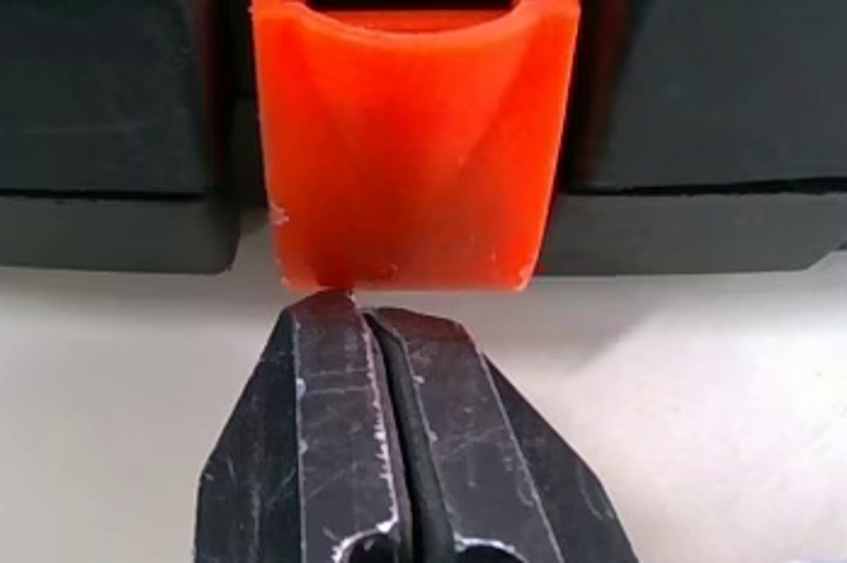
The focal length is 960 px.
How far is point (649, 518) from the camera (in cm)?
10.8
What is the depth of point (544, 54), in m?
0.077
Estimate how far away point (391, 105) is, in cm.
8.1
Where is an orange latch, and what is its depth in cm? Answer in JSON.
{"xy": [418, 124], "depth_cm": 8.2}
